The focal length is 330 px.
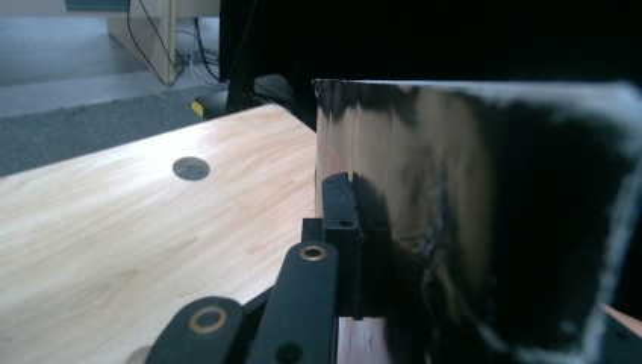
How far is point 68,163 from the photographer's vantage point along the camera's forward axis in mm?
402

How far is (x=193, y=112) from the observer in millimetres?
1558

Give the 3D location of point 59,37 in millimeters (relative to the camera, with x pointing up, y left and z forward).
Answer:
(722, 1310, 1631)

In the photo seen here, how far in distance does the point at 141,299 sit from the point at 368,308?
311 millimetres

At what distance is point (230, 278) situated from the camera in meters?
0.363

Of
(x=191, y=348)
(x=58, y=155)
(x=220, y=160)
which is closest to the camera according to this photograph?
(x=191, y=348)

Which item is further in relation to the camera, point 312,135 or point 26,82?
point 26,82

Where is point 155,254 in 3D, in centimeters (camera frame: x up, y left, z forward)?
(-7.9, 18.0, 35.4)

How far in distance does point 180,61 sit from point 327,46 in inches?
33.80

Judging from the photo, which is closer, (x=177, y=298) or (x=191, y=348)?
(x=191, y=348)

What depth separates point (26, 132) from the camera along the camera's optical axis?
3.801 feet

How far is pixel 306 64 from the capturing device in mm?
1612

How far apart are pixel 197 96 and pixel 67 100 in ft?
1.764

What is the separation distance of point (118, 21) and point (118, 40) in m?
0.105

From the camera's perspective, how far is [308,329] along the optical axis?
5.2 cm

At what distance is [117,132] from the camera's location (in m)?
1.297

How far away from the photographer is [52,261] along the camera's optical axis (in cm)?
31.6

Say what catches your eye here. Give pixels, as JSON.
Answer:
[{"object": "glossy dark cover", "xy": [456, 213]}]
